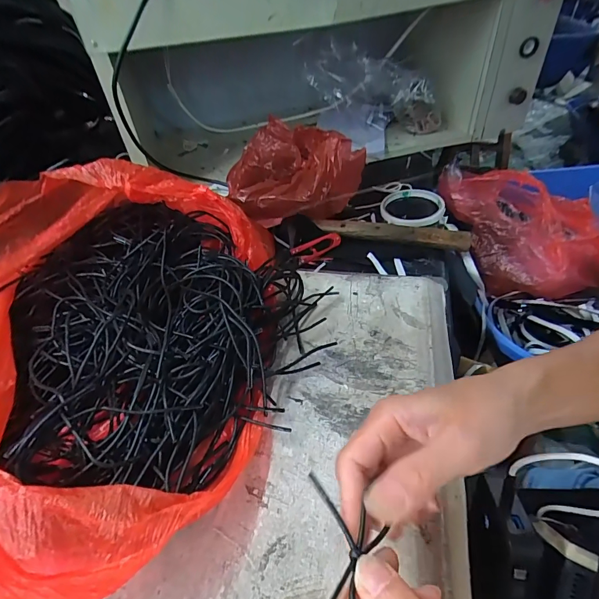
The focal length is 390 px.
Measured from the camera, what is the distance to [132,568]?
205 mm

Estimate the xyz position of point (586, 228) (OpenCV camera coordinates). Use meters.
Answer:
(0.491, -0.121, 0.668)

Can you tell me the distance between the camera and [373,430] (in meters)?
0.216

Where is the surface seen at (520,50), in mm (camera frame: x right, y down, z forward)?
(329, -370, 579)

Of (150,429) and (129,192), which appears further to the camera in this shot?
(129,192)

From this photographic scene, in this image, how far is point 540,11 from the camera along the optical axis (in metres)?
0.544

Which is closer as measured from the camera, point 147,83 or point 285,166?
point 285,166

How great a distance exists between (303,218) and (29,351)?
323 mm

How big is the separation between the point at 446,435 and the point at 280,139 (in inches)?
20.22

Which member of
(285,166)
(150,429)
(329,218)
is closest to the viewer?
(150,429)

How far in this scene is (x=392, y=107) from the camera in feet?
2.150

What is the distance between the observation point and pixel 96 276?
0.392 m

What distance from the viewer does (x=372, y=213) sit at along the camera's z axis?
0.556 metres

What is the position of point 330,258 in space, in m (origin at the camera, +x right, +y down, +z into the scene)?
(0.039, -0.051, 0.487)

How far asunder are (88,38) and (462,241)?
1.667 feet

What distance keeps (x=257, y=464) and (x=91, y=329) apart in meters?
0.191

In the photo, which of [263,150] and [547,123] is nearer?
[263,150]

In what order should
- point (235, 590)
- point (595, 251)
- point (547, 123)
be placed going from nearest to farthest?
point (235, 590) → point (595, 251) → point (547, 123)

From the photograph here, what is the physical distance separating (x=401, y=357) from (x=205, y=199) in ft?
0.786

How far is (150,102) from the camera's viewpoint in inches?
27.98

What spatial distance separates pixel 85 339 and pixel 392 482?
291mm

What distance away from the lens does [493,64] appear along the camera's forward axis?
0.572m

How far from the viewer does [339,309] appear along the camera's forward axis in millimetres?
394
